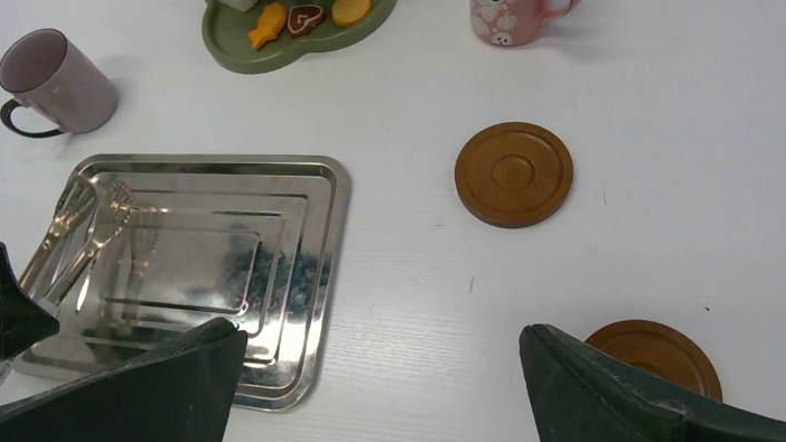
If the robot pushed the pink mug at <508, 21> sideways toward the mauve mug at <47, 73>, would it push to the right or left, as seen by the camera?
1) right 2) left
2
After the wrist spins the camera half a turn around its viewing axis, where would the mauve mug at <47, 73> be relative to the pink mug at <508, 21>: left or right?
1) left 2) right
2
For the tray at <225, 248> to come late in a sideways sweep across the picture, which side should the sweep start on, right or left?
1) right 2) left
1
